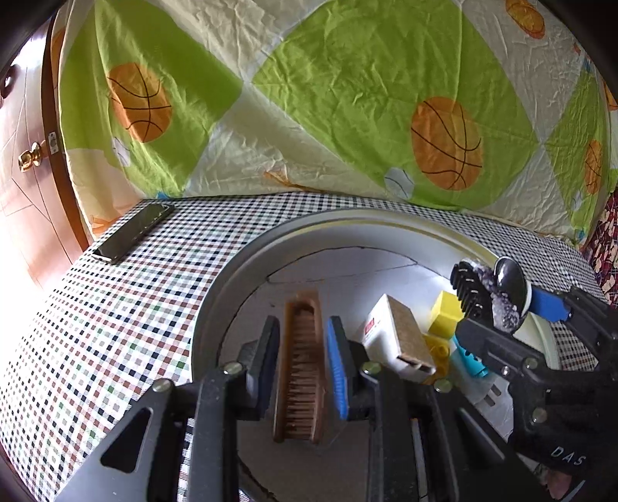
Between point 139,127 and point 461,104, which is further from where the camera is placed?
point 139,127

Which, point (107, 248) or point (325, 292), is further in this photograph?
point (107, 248)

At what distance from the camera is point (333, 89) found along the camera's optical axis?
0.263 meters

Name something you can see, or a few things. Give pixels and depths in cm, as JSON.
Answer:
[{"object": "brown comb", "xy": [300, 363], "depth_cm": 11.1}, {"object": "round metal tray", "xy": [216, 308], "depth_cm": 15.3}]

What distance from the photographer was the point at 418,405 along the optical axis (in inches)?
2.43

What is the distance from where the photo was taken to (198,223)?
33.2 centimetres

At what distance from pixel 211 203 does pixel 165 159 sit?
11.9 cm

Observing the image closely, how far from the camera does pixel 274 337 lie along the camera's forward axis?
0.105 m

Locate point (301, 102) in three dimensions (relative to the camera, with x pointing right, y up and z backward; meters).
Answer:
(0.000, 0.234, -0.285)

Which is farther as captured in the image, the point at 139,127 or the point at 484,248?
the point at 139,127

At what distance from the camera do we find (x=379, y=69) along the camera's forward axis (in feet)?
0.758

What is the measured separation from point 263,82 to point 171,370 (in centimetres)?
37.1

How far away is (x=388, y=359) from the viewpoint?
0.342 ft

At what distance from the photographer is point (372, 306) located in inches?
8.32

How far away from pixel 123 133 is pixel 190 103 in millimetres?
149

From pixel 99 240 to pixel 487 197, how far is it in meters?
0.725

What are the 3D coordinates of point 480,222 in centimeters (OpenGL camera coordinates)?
(36.5, 8.6, -37.6)

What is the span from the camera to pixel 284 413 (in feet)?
0.327
